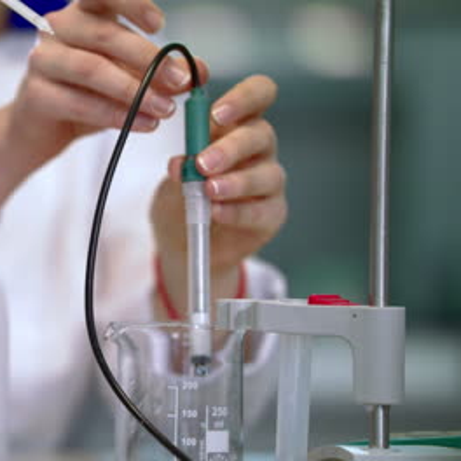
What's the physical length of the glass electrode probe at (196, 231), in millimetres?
160 mm
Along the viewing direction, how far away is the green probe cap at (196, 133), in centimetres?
61.1 cm
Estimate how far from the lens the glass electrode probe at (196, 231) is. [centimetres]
61.3 cm
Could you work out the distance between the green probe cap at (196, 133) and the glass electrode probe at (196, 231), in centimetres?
5.5 cm
